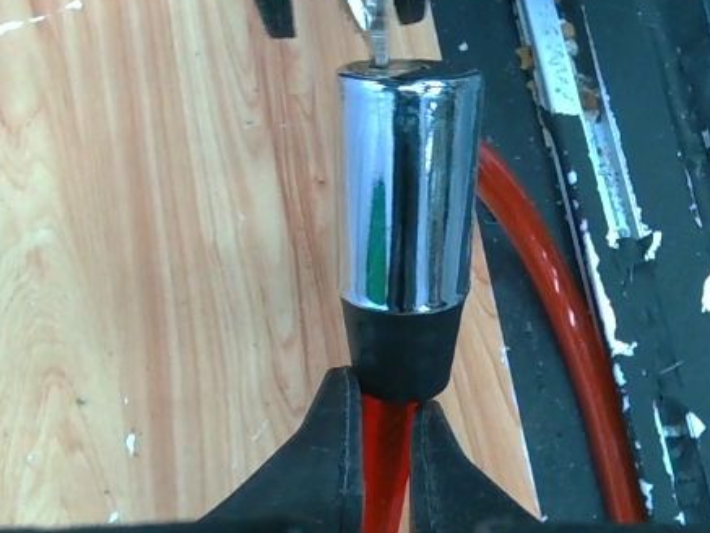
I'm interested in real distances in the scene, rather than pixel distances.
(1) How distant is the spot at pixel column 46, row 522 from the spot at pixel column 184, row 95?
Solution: 16.9 cm
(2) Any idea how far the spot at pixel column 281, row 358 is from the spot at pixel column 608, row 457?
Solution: 11.6 cm
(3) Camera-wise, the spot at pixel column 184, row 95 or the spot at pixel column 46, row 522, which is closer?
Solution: the spot at pixel column 46, row 522
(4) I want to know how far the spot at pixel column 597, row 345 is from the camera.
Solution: 23.0 cm
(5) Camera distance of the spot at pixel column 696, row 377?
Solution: 21.6 cm
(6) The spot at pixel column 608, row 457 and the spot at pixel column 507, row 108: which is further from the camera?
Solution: the spot at pixel column 507, row 108
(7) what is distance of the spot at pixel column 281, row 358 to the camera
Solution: 24.8 cm
